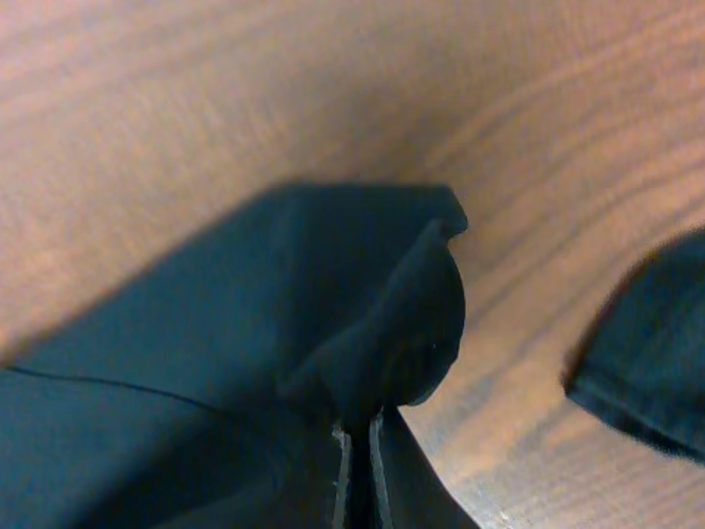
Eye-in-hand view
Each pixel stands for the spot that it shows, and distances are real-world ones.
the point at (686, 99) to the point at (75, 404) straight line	26.1 centimeters.
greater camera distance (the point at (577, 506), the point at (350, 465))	The point at (577, 506).
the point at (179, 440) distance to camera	18.5 centimeters.
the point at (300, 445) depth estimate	17.6 centimeters.
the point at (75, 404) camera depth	19.1 centimeters.
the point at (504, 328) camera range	17.0 centimeters.
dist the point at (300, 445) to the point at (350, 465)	11.2 centimeters.
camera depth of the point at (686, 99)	17.1 centimeters.
